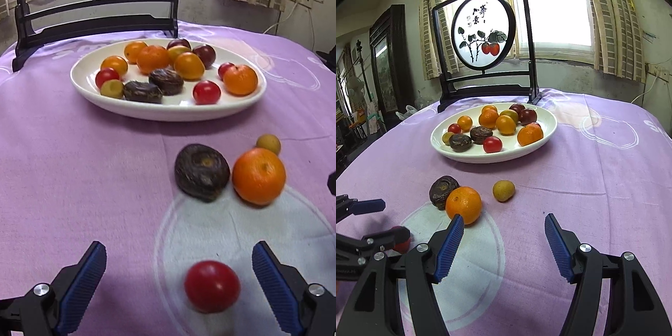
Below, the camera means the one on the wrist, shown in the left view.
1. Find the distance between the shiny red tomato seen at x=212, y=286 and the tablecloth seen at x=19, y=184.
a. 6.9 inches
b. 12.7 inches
a. 6.9 inches
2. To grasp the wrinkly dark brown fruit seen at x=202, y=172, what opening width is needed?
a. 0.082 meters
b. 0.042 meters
b. 0.042 meters
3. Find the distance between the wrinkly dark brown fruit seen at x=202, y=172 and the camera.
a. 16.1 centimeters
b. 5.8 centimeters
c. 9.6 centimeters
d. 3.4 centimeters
a. 16.1 centimeters
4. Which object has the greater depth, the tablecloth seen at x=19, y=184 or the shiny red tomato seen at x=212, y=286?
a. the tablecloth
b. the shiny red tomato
a. the tablecloth
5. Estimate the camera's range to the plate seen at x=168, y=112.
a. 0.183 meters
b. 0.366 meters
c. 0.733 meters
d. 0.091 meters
a. 0.183 meters
